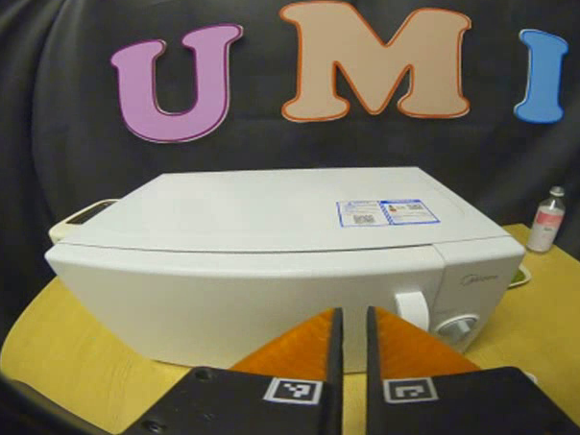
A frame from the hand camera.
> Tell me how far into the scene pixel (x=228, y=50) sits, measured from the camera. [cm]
46.9
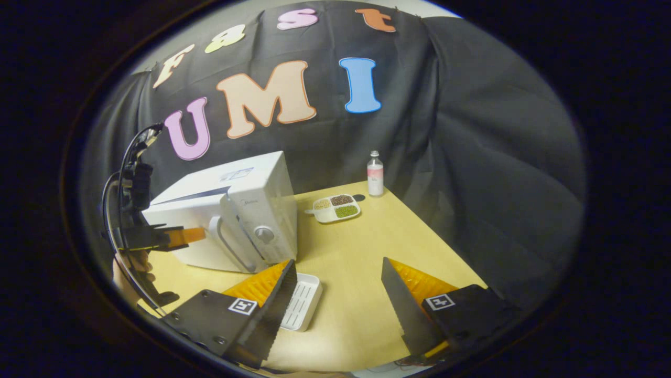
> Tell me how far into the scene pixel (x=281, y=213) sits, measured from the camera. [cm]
35.0
